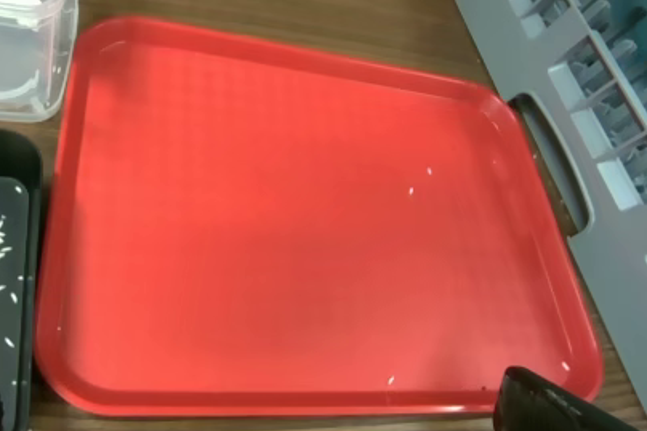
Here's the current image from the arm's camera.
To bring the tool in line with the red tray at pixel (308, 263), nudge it right.
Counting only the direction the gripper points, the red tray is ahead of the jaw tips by 24.5cm.
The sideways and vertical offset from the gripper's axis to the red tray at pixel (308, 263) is 4.3cm to the right and 12.5cm down.
